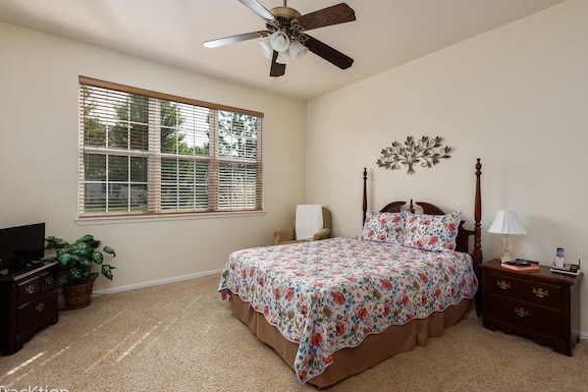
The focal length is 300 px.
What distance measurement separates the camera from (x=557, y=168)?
2.55m

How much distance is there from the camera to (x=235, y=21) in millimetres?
2886

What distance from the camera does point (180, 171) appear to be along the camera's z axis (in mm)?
4157

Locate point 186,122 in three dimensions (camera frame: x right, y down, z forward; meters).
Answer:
(-1.48, -1.02, 4.19)

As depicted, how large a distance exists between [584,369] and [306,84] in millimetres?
4263

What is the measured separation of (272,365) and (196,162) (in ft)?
9.78

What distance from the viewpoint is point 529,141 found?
2.72 m

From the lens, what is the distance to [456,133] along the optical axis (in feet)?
10.8

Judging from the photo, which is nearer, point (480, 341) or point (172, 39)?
point (480, 341)

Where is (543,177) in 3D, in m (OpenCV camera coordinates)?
(2.29, -0.17, 2.63)

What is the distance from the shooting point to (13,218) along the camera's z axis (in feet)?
10.2

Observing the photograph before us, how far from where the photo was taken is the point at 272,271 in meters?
2.39

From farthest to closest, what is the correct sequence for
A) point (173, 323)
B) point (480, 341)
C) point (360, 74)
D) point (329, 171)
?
point (329, 171) > point (360, 74) > point (173, 323) > point (480, 341)

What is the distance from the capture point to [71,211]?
340 centimetres

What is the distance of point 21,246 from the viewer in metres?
2.78

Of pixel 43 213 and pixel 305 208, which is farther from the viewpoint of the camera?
pixel 305 208

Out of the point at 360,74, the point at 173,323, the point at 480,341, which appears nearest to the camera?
the point at 480,341

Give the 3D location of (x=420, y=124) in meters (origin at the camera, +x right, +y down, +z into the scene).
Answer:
(1.58, -0.89, 3.64)

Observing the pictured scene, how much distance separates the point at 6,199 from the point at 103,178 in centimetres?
84

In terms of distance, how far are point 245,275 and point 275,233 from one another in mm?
1892

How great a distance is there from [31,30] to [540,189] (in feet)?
17.2

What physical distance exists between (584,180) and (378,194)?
2.16 m

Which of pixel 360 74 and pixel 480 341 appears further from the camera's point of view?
pixel 360 74
